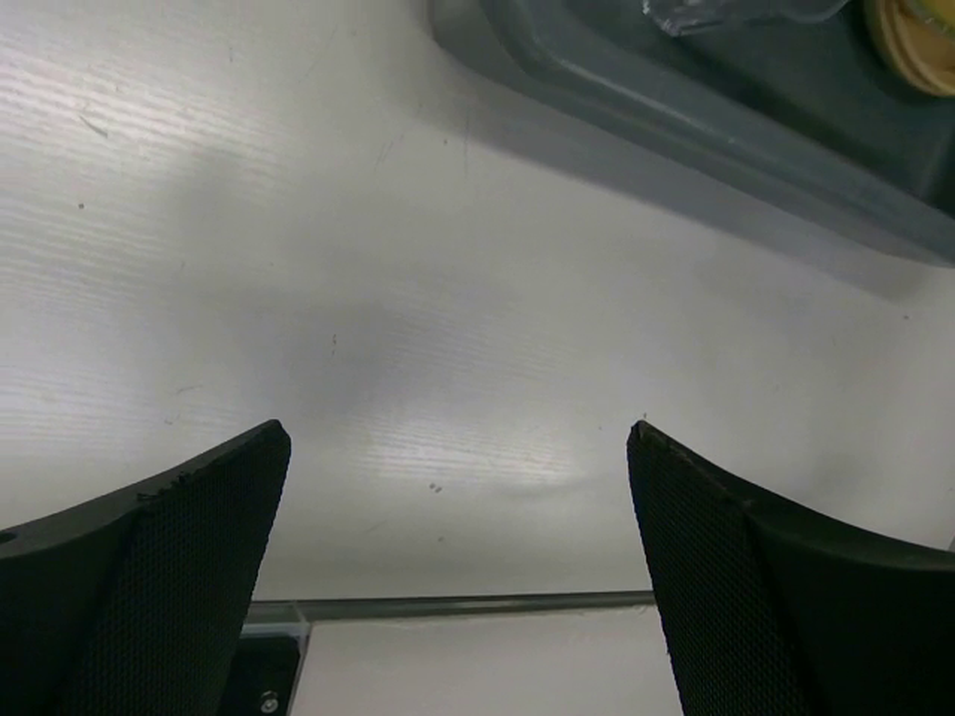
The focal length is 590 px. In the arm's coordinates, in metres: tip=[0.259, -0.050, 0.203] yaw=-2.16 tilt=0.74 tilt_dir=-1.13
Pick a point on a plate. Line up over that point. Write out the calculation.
Plate: at (918, 27)
Going straight down, the gripper lands at: (317, 308)
Gap right in the picture: about 0.387 m
Gap up in the picture: about 0.167 m
Picture right, in the arm's axes = (cos(yaw), sin(yaw)) = (cos(-2.16), sin(-2.16)) = (-0.556, -0.831)
Picture up, in the arm's axes = (-sin(yaw), cos(yaw)) = (0.831, -0.556)
Move = gap right * picture right + gap up * picture up = 0.387 * (-0.556, -0.831) + 0.167 * (0.831, -0.556) = (-0.076, -0.414) m
New position = tip + move = (0.259, -0.050) + (-0.076, -0.414) = (0.183, -0.464) m
Distance to move = sqrt((-0.076)^2 + (-0.414)^2) = 0.421 m
Already lined up (within 0.02 m)? 0.421 >= 0.02, so no
